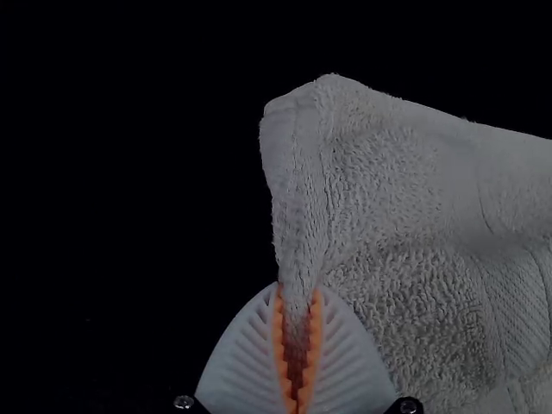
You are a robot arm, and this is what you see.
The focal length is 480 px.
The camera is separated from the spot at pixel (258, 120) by 21 centimetres.
